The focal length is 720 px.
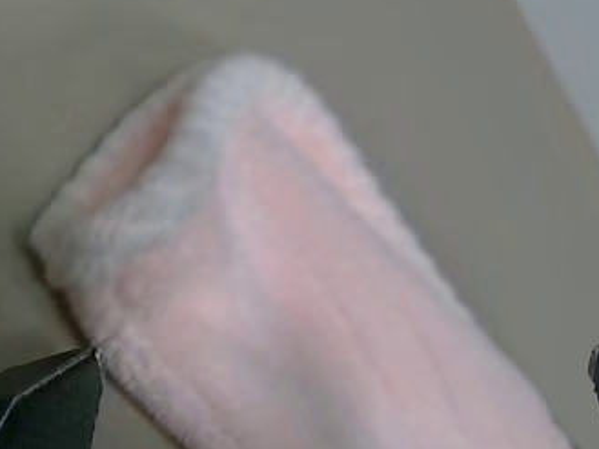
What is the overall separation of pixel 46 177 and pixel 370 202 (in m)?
0.12

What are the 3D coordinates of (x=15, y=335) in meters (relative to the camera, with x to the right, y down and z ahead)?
(-0.043, 0.017, 0.106)

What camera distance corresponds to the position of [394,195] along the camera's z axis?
0.838 feet

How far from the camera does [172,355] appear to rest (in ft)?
0.41

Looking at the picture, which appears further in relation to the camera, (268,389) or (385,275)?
(385,275)

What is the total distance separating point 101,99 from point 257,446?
0.246 ft

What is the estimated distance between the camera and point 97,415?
103 millimetres

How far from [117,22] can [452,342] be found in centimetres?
13.1

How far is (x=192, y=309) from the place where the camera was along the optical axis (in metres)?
0.13

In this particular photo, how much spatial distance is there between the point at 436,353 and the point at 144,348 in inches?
4.29

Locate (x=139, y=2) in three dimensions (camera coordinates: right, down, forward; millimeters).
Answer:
(-37, -51, 172)

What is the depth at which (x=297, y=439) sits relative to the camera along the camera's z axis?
5.63 inches

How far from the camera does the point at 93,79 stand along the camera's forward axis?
0.15 m

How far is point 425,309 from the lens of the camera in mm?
210

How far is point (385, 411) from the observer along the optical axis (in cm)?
17.3

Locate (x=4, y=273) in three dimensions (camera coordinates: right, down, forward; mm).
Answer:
(-45, 8, 109)

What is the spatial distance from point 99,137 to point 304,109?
75mm

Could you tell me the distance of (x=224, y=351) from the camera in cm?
13.4

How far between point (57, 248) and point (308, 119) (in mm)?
99
